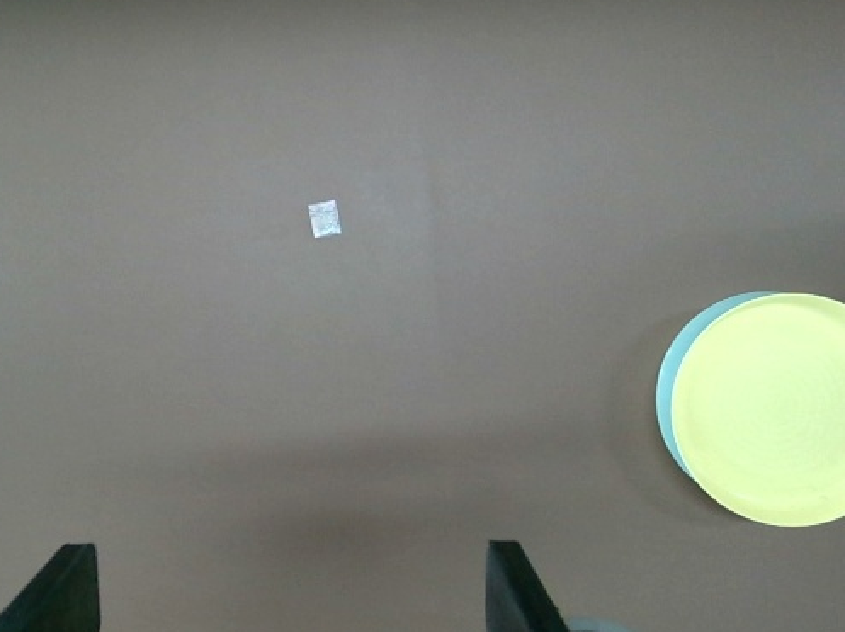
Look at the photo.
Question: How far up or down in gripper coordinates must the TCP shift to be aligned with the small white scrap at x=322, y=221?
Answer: Go 10.1 centimeters up.

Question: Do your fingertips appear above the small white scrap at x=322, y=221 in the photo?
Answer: No.

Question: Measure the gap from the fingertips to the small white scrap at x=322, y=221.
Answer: My estimate: 42.3 centimeters.

